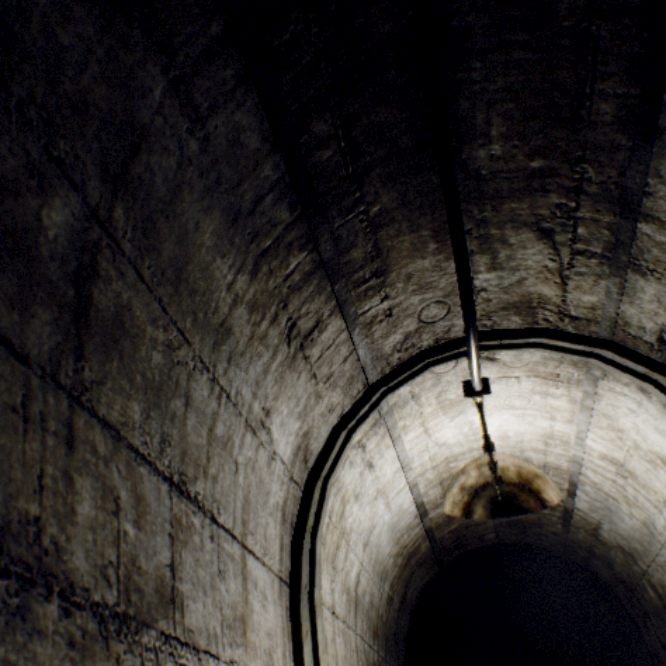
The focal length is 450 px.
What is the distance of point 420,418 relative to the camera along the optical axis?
2.06m

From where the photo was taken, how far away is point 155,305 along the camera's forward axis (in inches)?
40.0

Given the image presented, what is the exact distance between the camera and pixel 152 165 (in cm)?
92

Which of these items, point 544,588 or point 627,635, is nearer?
point 627,635

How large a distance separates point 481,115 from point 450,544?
9.54 ft

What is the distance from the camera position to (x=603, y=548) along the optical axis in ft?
9.09

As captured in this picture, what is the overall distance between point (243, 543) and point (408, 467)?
109 cm

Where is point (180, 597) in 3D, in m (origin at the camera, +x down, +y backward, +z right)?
(0.60, -1.08, -0.34)

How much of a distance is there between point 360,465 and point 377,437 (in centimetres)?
16

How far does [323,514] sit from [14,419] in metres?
1.25

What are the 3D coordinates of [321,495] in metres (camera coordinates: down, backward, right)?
(0.61, -1.74, -0.04)

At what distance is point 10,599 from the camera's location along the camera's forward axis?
0.71 meters

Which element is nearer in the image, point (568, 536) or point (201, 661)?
point (201, 661)

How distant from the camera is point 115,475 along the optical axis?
0.94 m

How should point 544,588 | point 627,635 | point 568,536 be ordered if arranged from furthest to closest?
point 544,588 → point 627,635 → point 568,536

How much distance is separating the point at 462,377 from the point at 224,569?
116cm

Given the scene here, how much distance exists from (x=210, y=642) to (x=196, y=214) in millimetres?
1037

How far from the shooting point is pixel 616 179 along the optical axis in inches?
44.5

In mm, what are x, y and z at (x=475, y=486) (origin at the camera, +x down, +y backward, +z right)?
(596, -1755, 560)

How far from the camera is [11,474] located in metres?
0.73

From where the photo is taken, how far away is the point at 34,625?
0.74m

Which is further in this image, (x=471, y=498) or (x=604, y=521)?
(x=604, y=521)

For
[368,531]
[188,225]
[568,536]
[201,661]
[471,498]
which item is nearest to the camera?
[188,225]
